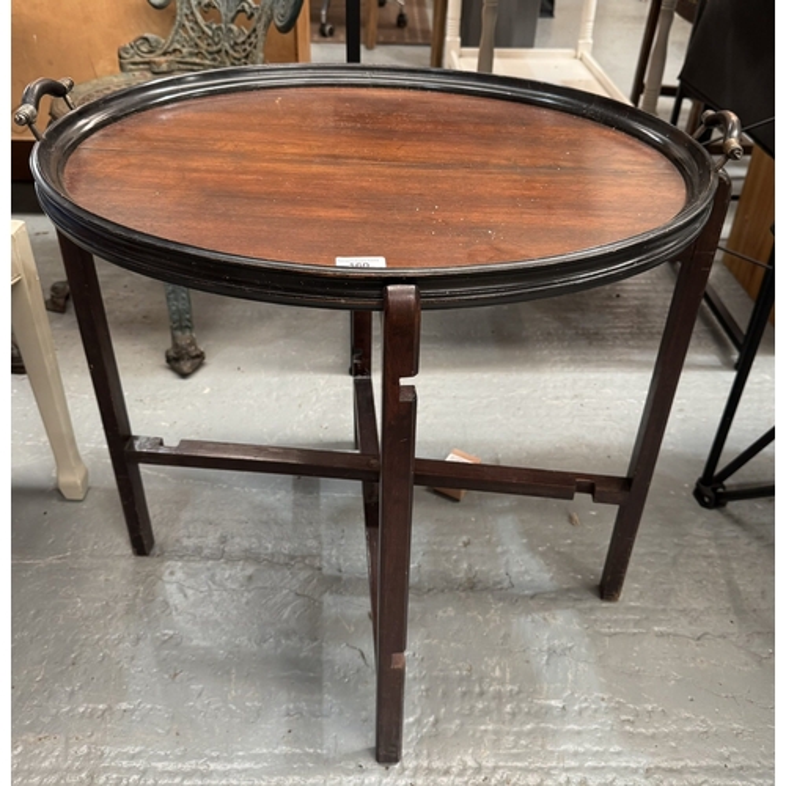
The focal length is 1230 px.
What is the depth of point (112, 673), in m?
1.518
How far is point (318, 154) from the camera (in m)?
1.385
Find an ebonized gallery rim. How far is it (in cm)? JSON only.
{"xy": [371, 282], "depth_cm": 111.4}
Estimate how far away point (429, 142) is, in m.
1.427
